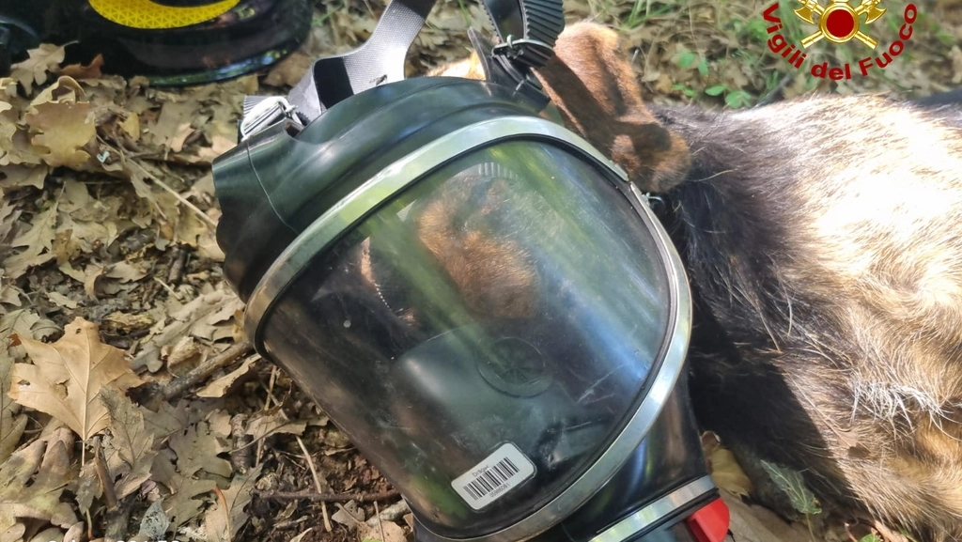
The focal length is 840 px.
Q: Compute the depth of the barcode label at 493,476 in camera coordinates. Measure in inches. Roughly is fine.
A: 12 in.
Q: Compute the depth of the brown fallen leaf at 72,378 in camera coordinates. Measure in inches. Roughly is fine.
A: 17 in.
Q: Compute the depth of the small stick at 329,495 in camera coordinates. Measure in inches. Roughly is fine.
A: 16 in.
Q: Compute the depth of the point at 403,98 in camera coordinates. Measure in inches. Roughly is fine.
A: 13 in.
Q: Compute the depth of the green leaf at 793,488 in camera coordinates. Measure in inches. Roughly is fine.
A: 17 in.
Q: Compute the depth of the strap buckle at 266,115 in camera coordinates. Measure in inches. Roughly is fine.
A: 14 in.
